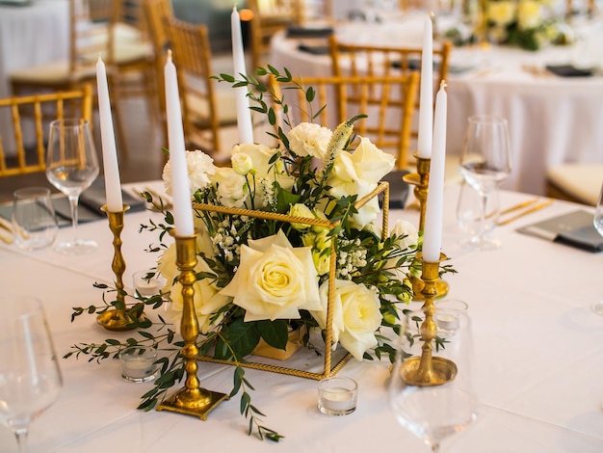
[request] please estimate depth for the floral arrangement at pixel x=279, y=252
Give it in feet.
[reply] 5.1
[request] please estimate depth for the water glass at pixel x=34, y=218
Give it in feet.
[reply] 6.7
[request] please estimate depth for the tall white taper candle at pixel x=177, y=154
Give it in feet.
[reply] 4.7
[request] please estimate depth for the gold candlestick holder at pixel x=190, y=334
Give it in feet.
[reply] 5.0
